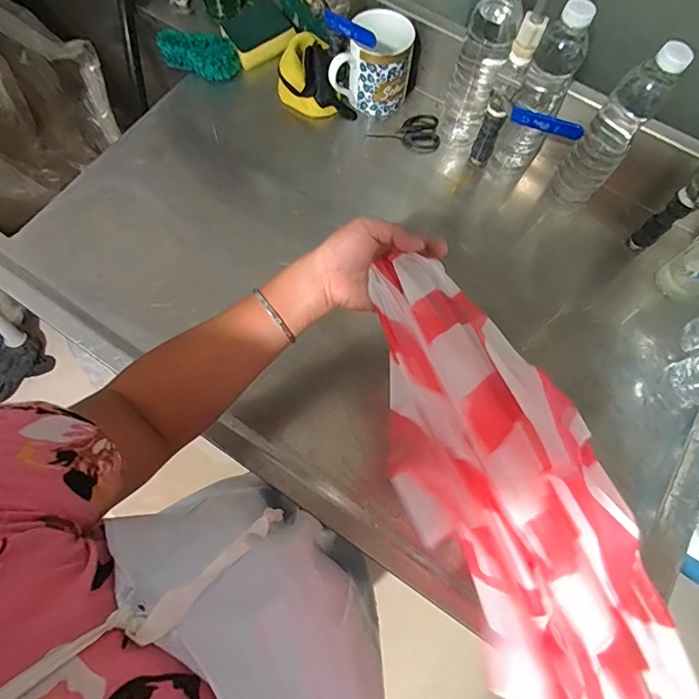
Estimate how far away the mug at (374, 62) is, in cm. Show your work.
Edge pixels: (375, 8), (375, 118)
Actual size ≈ 15.8 cm
Apparent size = 118 - 8 = 110 px
Focal length ≈ 440 px
Distance from the camera = focal length * actual size / apparent size = 440 * 15.8 / 110 = 63.2 cm
